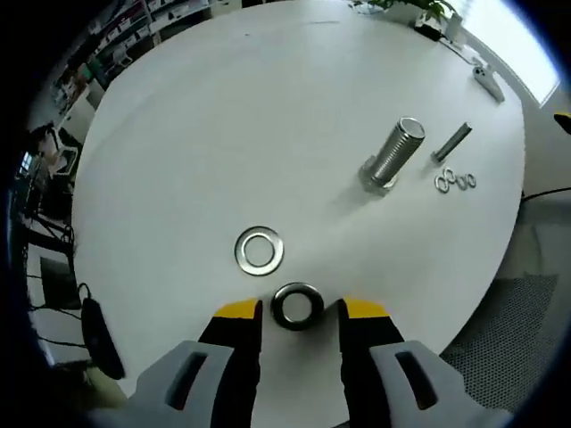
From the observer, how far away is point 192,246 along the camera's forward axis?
0.140m

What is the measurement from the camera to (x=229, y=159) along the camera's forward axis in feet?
0.525

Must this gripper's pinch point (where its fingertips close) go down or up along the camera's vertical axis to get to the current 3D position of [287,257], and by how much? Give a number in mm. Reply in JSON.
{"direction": "up", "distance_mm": 22}

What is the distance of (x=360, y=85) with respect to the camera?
0.613ft

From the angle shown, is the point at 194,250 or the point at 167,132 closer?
the point at 194,250

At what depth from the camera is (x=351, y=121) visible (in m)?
0.168

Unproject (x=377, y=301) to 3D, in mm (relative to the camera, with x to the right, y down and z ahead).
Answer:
(61, 63, 124)

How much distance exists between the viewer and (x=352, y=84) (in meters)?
0.187

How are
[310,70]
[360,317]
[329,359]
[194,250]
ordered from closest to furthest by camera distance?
[360,317]
[329,359]
[194,250]
[310,70]

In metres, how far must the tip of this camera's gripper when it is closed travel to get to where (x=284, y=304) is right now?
0.013

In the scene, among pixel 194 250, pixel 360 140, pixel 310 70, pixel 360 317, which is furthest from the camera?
pixel 310 70

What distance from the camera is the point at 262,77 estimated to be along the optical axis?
7.71 inches

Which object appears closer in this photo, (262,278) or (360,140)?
(262,278)

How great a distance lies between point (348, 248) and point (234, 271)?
8.7 centimetres

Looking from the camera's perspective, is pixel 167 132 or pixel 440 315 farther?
pixel 167 132

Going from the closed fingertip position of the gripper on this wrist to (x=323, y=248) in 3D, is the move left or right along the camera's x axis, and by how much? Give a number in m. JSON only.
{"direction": "right", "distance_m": 0.022}

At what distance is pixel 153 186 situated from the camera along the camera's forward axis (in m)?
0.157

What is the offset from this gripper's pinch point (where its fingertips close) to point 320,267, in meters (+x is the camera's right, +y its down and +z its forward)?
(0.020, -0.015, 0.009)

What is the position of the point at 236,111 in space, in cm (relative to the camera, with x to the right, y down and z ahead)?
(-6.6, -11.9, 17.8)

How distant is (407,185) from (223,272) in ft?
0.564

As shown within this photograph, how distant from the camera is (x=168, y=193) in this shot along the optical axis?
6.06 inches

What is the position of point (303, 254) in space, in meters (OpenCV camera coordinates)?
(0.005, 0.026, 0.136)

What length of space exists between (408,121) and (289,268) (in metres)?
0.126

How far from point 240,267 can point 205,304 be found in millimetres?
44

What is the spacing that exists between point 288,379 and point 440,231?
0.180 meters

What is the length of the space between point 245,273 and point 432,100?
0.327 m

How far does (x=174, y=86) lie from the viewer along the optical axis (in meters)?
0.212
